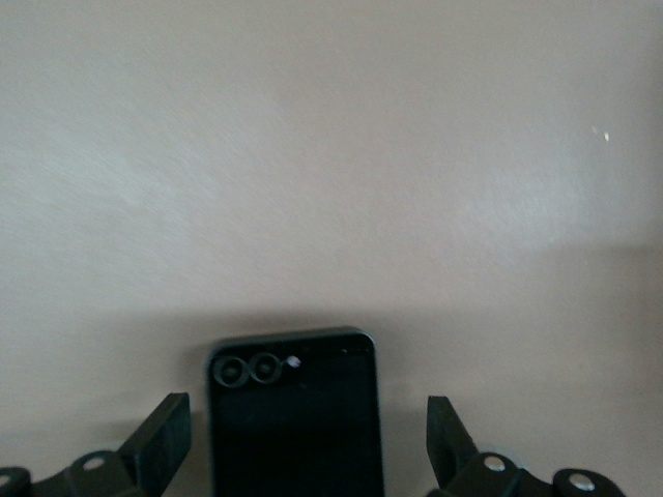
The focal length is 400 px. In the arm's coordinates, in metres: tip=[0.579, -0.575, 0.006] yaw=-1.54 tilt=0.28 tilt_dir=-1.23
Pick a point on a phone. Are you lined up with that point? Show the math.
Phone: pixel (295, 418)
Going straight down, the gripper lands at: (309, 404)
Offset right in the picture ≈ -0.008 m
Offset up in the picture ≈ 0.000 m
Picture right, in the arm's axes = (cos(yaw), sin(yaw)) = (cos(-1.54), sin(-1.54)) = (0.031, -1.000)
Picture up, in the arm's axes = (-sin(yaw), cos(yaw)) = (1.000, 0.031)
Move = offset right × picture right + offset up × picture up = -0.008 × (0.031, -1.000) + 0.000 × (1.000, 0.031) = (0.000, 0.008) m
Target = tip + move = (0.579, -0.575) + (0.000, 0.008) = (0.579, -0.567) m
Length of the move = √(0.000² + 0.008²) = 0.008 m
Lined up (within 0.02 m)? 0.008 < 0.02, so yes
